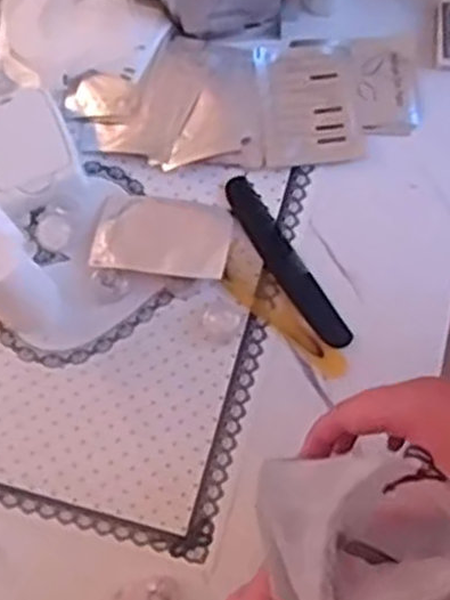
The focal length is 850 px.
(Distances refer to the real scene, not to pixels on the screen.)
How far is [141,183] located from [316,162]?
0.147 meters

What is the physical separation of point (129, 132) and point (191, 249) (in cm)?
11.5

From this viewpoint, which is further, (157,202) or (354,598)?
(157,202)

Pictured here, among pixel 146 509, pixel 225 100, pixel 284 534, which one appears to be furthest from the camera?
pixel 225 100

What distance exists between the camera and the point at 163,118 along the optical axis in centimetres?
70.4

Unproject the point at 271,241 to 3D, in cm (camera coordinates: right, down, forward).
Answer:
(3.8, -4.8, 68.9)

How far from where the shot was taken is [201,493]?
2.109 ft

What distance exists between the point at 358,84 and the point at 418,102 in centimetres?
5.4

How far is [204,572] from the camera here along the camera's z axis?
62.8cm

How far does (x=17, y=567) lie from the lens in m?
0.639

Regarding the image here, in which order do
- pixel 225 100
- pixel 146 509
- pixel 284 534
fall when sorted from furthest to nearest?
1. pixel 225 100
2. pixel 146 509
3. pixel 284 534

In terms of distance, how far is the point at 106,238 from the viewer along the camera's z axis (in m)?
0.686

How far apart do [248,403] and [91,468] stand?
0.128 metres

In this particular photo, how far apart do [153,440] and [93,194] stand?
20.4 cm

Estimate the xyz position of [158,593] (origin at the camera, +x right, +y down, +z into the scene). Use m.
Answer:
(-0.047, 0.210, 0.624)

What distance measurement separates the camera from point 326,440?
1.693 ft

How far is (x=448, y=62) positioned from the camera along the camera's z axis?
2.329ft

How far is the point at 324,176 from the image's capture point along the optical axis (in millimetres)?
701

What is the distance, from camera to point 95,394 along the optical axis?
0.672 m

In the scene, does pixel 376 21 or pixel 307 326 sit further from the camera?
pixel 376 21

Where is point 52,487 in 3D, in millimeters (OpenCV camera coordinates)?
(-128, 140, 654)

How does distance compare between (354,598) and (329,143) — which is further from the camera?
(329,143)
